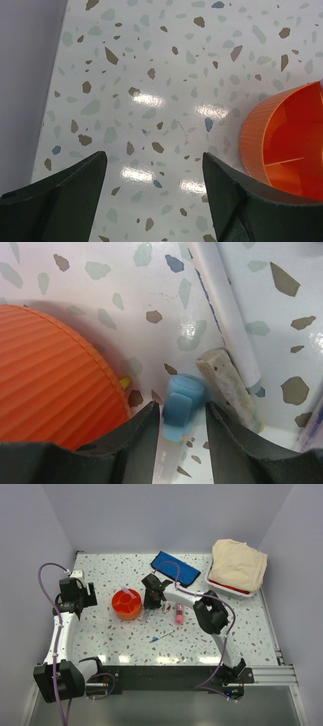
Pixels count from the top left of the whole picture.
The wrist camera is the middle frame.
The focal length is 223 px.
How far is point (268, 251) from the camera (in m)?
0.10
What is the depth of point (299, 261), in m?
0.10
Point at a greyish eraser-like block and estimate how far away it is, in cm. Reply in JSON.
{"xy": [225, 382], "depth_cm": 11.7}
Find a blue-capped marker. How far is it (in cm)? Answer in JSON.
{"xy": [182, 401], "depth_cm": 13.5}
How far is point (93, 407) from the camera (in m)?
0.12
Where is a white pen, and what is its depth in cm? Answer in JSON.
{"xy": [222, 308], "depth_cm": 10.9}
